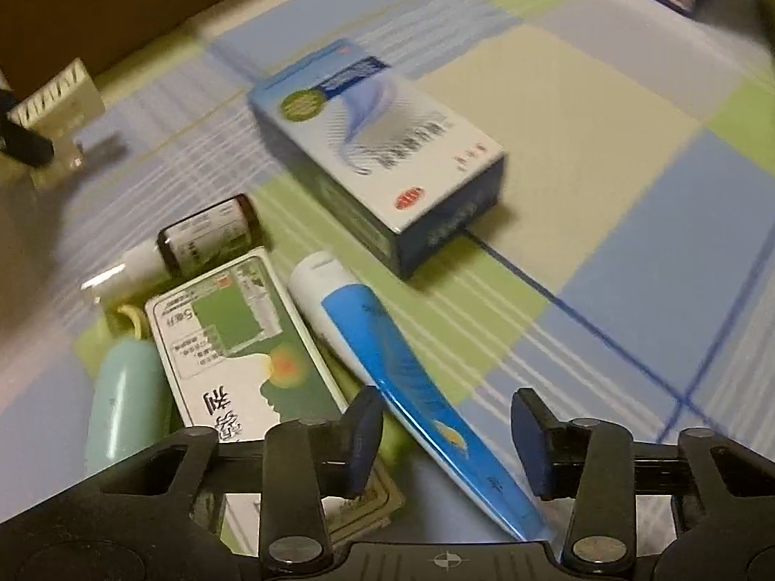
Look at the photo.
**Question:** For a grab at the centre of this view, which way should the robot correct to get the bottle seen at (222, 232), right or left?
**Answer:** left

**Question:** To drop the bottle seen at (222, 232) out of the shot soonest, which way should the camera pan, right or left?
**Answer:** right

